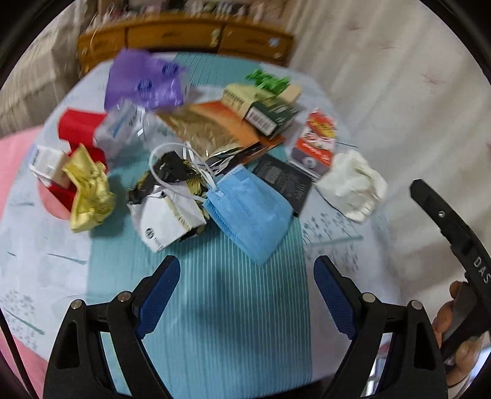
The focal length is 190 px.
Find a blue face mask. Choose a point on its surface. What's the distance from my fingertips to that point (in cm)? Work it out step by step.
Where the fingertips would meet: pixel (244, 256), depth: about 13.1 cm
Blue face mask: pixel (249, 212), depth: about 16.1 cm
Ahead = object depth - fingertip depth = 16.1 - 13.1 = 3.0 cm
Right of the fingertips: about 0.4 cm
Down from the fingertips: about -3.0 cm
Distance = sqrt(ahead^2 + right^2 + down^2) = sqrt(3.0^2 + 0.4^2 + (-3.0)^2) = 4.3 cm
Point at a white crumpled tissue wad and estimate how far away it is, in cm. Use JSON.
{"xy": [353, 184], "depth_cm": 20.0}
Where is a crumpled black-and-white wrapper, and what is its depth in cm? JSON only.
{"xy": [167, 212], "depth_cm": 12.7}
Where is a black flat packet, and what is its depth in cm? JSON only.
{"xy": [285, 181], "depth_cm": 21.4}
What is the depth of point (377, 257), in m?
0.21
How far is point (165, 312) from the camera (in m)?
0.13
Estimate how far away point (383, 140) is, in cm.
30.8
